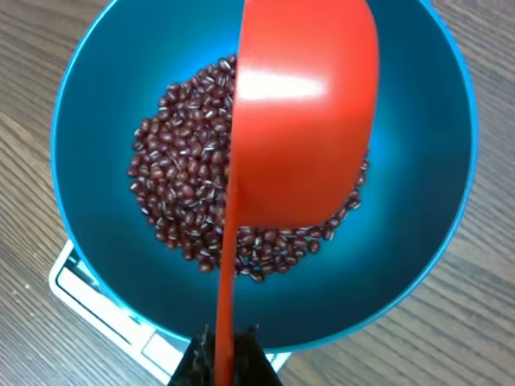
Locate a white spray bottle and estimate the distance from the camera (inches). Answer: I can't see the white spray bottle here.
